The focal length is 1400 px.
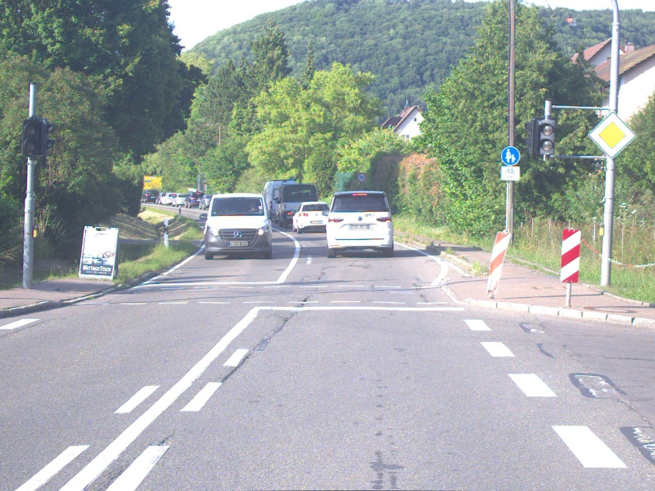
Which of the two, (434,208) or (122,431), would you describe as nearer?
(122,431)

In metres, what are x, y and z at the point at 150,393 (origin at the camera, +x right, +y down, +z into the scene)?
(-1.46, 1.21, 11.56)

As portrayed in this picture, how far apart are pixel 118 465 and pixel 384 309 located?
12.5 meters

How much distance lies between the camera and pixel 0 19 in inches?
2418

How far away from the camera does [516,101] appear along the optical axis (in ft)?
152

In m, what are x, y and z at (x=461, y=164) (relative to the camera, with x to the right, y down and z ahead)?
(4.95, -2.98, 51.74)

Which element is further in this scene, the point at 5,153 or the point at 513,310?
the point at 5,153

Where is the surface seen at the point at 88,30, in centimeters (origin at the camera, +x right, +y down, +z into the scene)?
(-1070, -953, 6283)

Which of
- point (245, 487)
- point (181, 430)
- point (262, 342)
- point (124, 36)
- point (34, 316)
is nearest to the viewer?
point (245, 487)

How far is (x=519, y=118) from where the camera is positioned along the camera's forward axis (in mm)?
46868

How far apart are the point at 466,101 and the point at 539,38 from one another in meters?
3.31

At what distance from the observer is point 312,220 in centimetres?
6541

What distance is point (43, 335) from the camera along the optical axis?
16.8 m

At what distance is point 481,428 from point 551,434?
0.52m

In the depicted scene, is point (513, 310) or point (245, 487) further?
point (513, 310)

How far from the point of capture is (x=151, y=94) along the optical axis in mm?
65057

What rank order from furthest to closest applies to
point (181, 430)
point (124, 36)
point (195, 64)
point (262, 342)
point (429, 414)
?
point (195, 64)
point (124, 36)
point (262, 342)
point (429, 414)
point (181, 430)

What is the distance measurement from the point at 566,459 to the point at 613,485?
0.81 metres

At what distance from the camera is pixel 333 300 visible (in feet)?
73.8

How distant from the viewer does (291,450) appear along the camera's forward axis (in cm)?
882

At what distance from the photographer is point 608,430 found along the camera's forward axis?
9.54 meters

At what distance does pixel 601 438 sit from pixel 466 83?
38358 millimetres

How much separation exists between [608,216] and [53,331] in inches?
913
